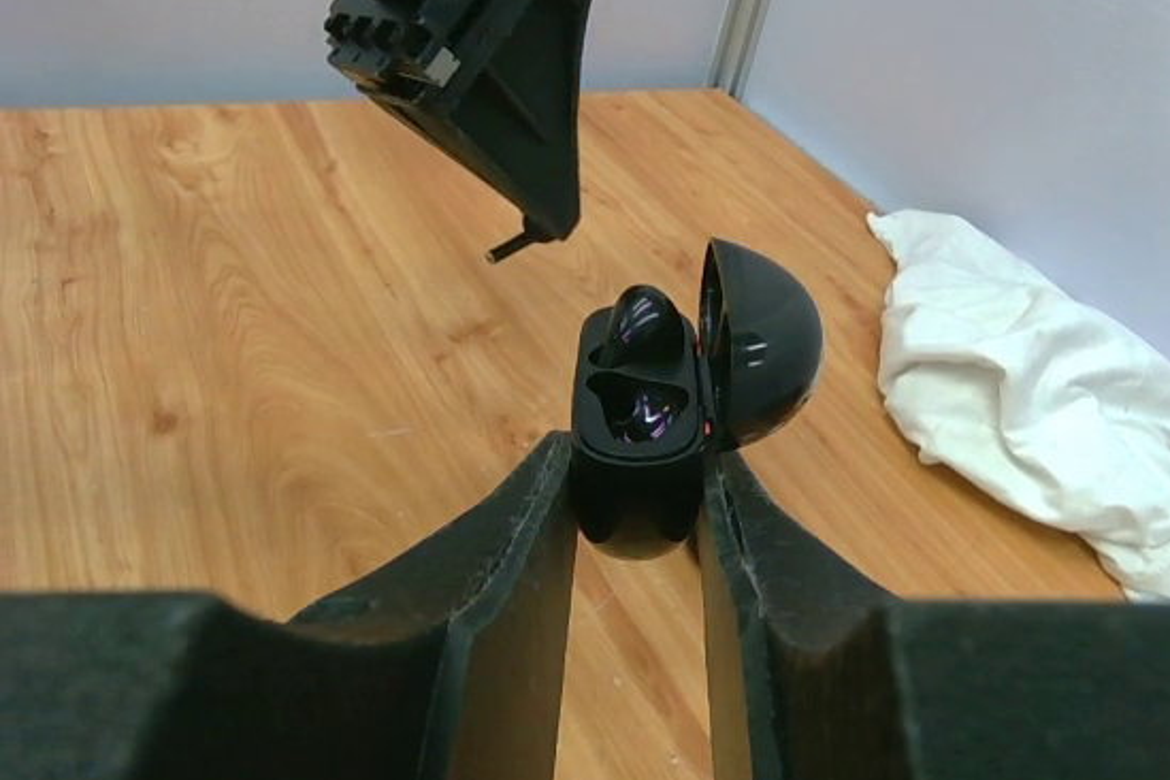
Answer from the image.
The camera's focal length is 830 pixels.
Query: Before the grasp: does the lid located at (759, 318) fit within a 0.037 m grip aperture? Answer yes or no.
Result: Yes
Query: Okay, the white cloth located at (1015, 384) versus the lid located at (759, 318): which one's closer to the camera?
Result: The lid
Query: The small black plastic earbud located at (646, 331): how wide?
Result: 0.012 m
Query: What's the distance from my viewpoint to the small black plastic earbud located at (646, 331)?
Result: 0.138 m
